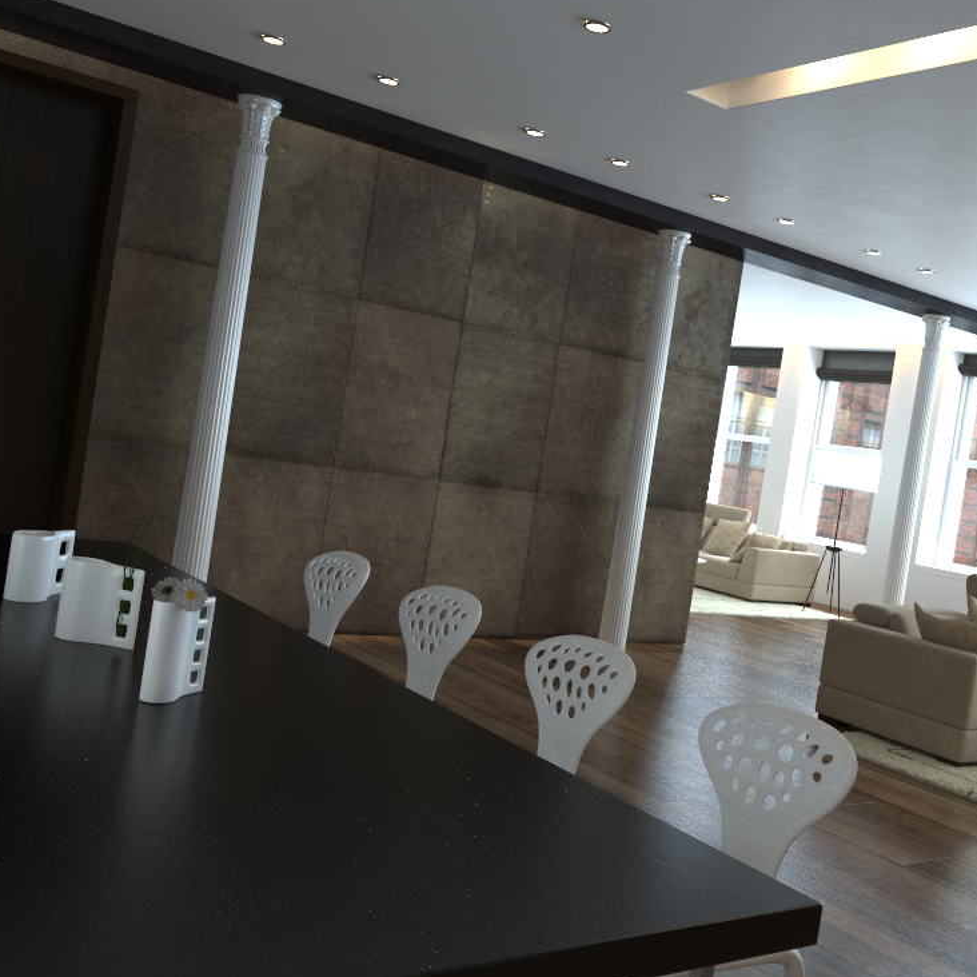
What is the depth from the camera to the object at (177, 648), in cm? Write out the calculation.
Opposite edges: (186, 578), (169, 703)
Physical span across the view ≈ 23.7 cm
Span in pixels = √((186 − 169)² + (703 − 578)²) = 126 px
Focal length ≈ 1180 px
Depth = focal length × physical span / span in pixels = 1180 × 23.7 / 126 = 222.0 cm
